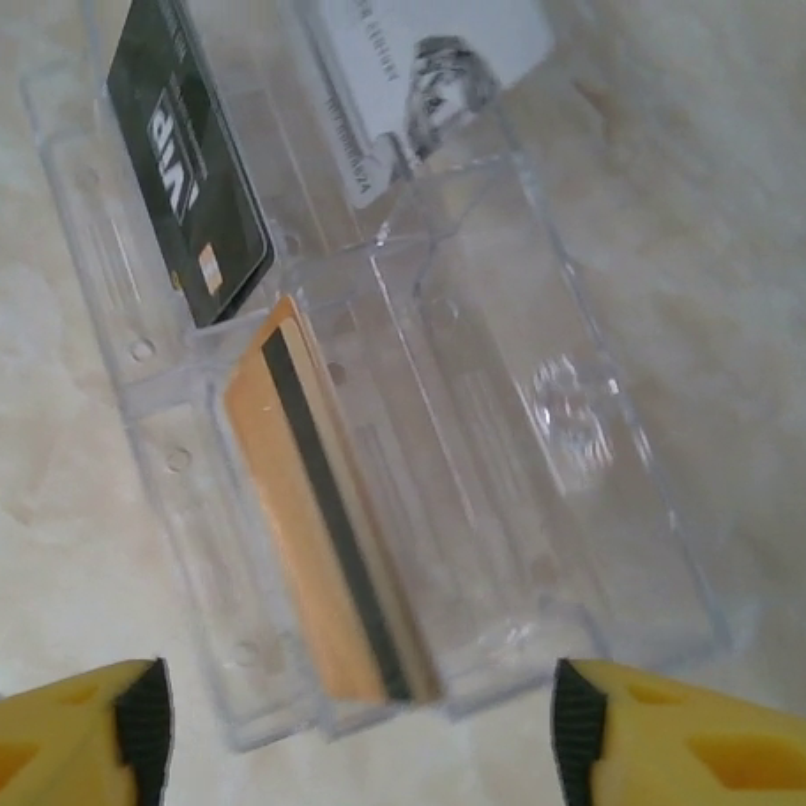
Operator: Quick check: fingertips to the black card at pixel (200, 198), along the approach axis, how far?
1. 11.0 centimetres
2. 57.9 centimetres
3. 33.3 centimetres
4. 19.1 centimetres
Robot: 1
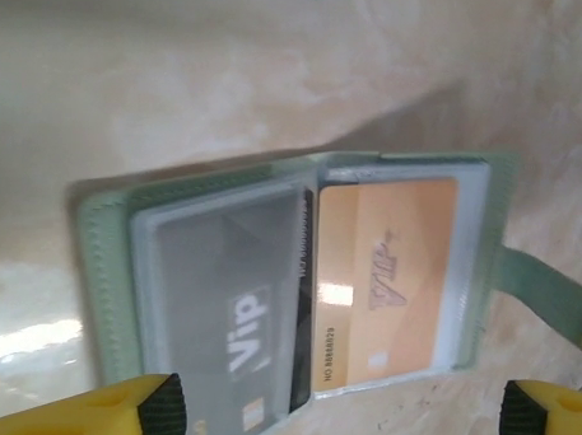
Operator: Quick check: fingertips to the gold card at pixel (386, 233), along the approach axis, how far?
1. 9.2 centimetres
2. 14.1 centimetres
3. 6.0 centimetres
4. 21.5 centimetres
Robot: 1
